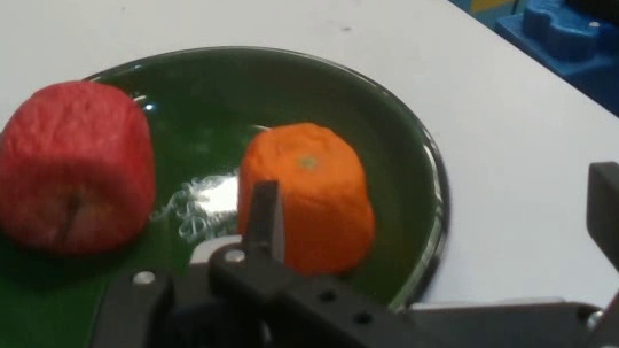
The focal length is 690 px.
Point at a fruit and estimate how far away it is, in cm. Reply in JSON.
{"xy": [75, 167], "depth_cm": 29.3}
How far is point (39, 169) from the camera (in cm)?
29.2
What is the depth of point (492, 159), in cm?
37.7
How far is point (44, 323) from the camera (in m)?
0.291
